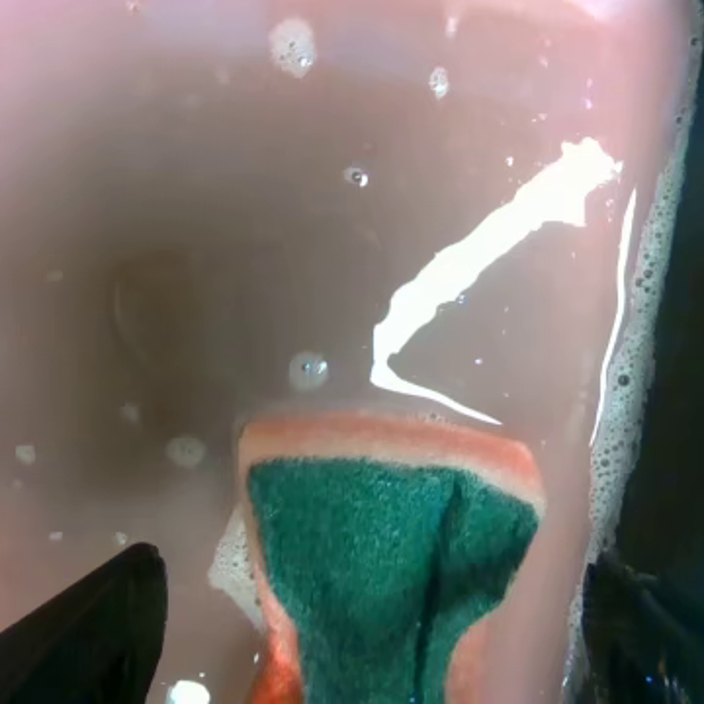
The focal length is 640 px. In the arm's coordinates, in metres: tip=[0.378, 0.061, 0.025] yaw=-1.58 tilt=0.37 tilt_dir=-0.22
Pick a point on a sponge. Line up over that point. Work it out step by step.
Sponge: pixel (390, 501)
Going straight down, the gripper lands at: (370, 578)
Offset right in the picture ≈ 0.003 m
Offset up in the picture ≈ 0.011 m
Picture right, in the arm's axes = (cos(yaw), sin(yaw)) = (cos(-1.58), sin(-1.58)) = (-0.009, -1.000)
Picture up, in the arm's axes = (-sin(yaw), cos(yaw)) = (1.000, -0.009)
Move = offset right · picture right + offset up · picture up = 0.003 · (-0.009, -1.000) + 0.011 · (1.000, -0.009) = (0.011, -0.003) m
Goal = tip + move = (0.378, 0.061) + (0.011, -0.003) = (0.389, 0.058) m
Distance to move = √(0.011² + (-0.003)²) = 0.011 m
Lined up before moving (within 0.02 m)? 0.011 < 0.02, so yes
